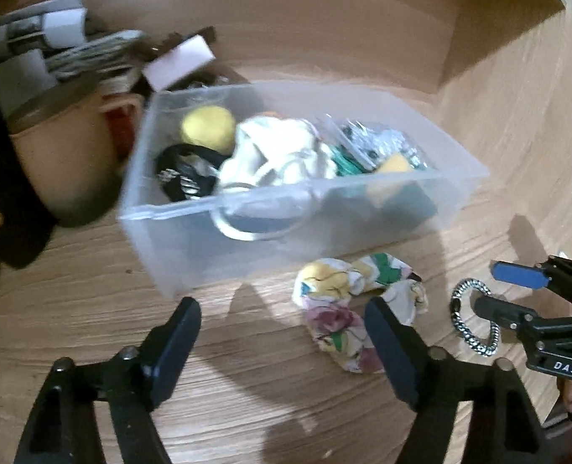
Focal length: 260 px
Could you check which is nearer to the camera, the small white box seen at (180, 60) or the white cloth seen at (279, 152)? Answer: The white cloth
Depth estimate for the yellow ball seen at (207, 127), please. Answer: Approx. 18.6 centimeters
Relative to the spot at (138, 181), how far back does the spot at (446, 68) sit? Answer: Approx. 24.8 centimeters
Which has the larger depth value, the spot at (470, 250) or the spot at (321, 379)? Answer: The spot at (470, 250)
